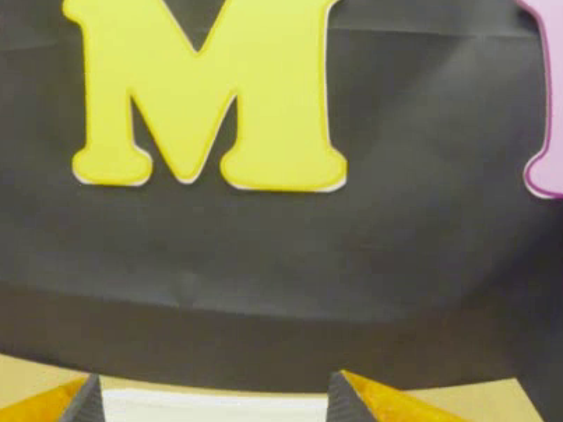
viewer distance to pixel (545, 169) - 46 cm.
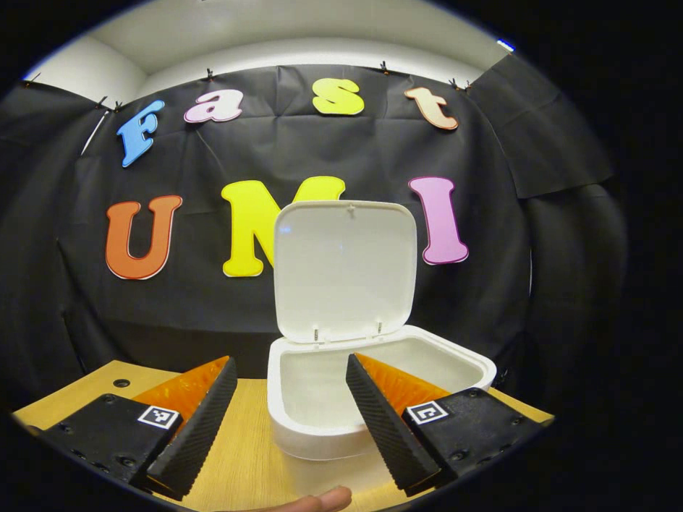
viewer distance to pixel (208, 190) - 56 cm.
